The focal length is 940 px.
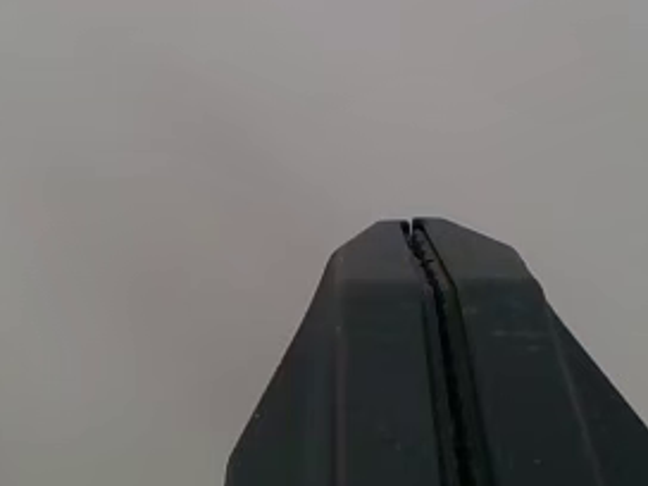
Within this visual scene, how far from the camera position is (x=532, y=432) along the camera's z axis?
64mm

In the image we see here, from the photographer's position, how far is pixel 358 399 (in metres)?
0.064

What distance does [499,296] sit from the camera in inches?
2.95

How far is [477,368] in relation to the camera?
6.8 centimetres

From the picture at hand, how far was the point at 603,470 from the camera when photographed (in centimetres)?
6.4

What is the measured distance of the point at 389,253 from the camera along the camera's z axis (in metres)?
0.082

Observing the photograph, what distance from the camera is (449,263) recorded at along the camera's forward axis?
0.260 ft

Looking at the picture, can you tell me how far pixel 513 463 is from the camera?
62mm
